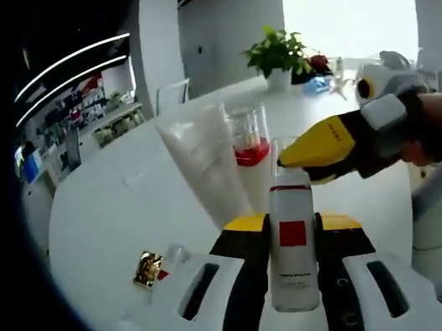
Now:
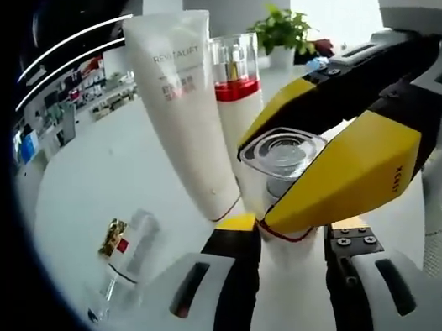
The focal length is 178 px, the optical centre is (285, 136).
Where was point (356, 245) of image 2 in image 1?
on the gripper
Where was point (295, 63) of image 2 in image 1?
[293, 83]
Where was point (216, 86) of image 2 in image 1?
[237, 155]
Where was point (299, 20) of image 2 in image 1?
[294, 41]
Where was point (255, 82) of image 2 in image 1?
[266, 146]
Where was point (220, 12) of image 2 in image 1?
[215, 29]
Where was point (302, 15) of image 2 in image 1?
[296, 34]
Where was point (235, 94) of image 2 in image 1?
[253, 161]
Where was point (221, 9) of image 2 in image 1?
[216, 26]
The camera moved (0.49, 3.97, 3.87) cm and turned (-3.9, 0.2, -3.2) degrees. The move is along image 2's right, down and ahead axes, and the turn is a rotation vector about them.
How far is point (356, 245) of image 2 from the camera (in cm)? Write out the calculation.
Match in image 1: it moves with the camera, so can't triangulate
Depth ≈ 6.8 cm
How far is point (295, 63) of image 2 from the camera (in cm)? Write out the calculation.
Match in image 1: (293, 83)
Lens distortion: too large to triangulate
Depth ≈ 100.3 cm
